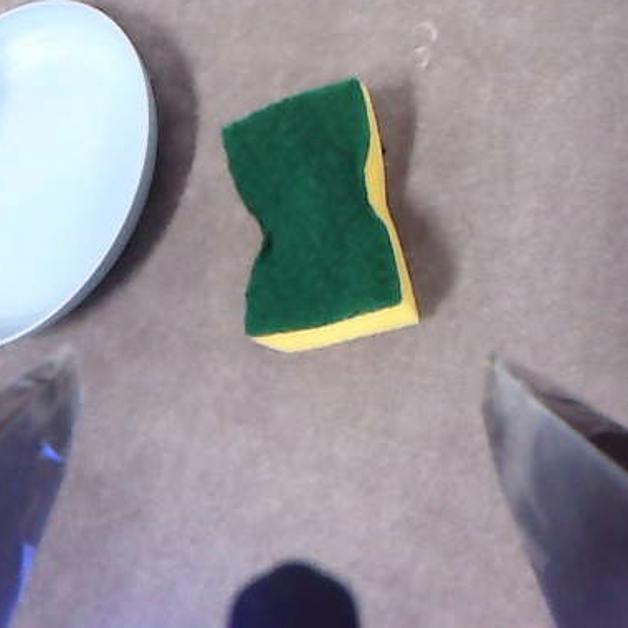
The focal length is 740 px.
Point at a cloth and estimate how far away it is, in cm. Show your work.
Position in the image: (319, 218)
Endpoints: (283, 100), (337, 342)
Apparent size = √((337 - 283)² + (342 - 100)²) = 248 px
True size ≈ 10.4 cm
Depth = focal length · true size / apparent size = 740 · 10.4 / 248 = 31.0 cm
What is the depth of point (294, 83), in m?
0.361
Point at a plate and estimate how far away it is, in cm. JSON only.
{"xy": [12, 174], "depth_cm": 42.8}
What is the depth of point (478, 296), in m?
0.291
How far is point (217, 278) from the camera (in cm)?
35.2
